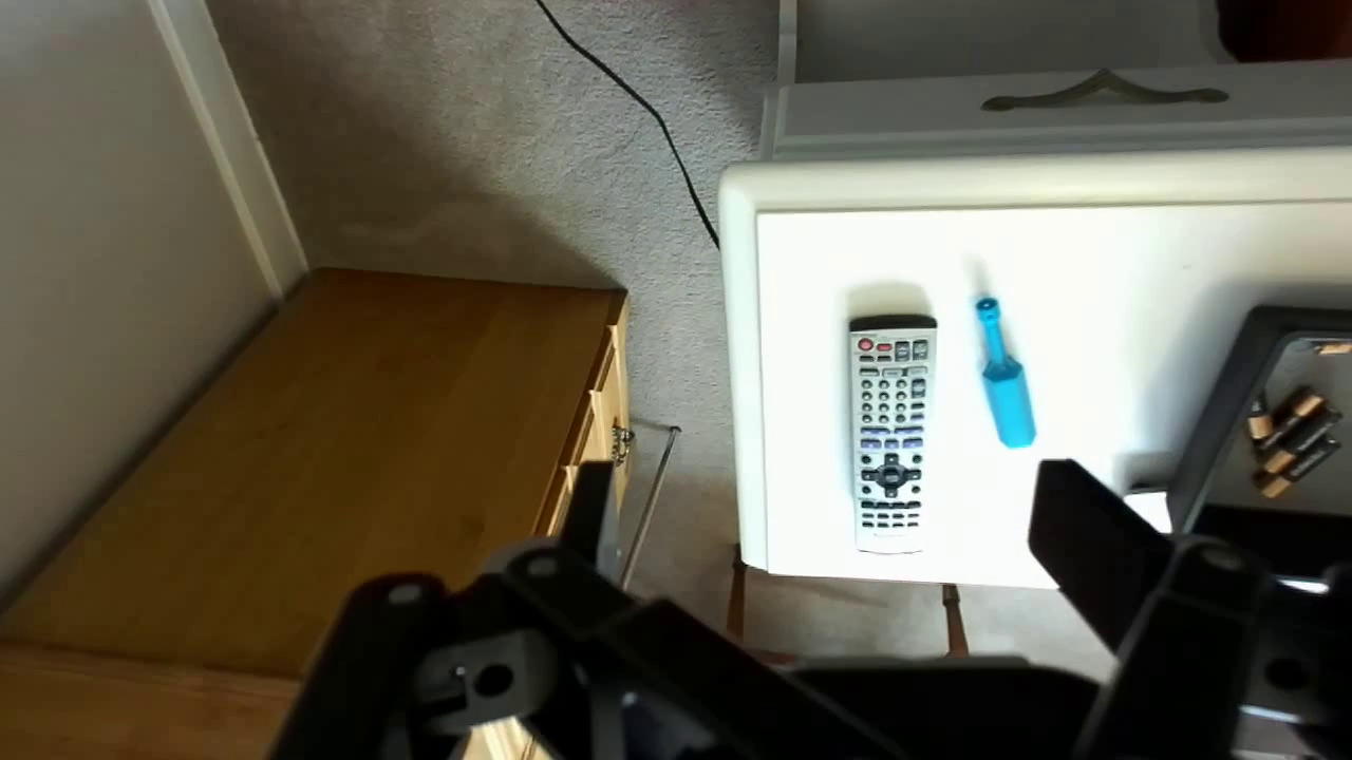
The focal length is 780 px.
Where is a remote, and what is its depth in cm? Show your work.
Pixel: (893, 444)
Opposite edges: (851, 435), (924, 435)
Size in the image = 924 - 851 = 73 px
Real size ~ 4.5 cm
Depth = focal length * real size / size in the image = 780 * 4.5 / 73 = 48.1 cm
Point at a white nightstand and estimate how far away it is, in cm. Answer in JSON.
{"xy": [1109, 253], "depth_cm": 41.5}
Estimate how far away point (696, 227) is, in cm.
120.4
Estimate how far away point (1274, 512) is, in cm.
48.3
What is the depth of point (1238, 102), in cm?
44.3
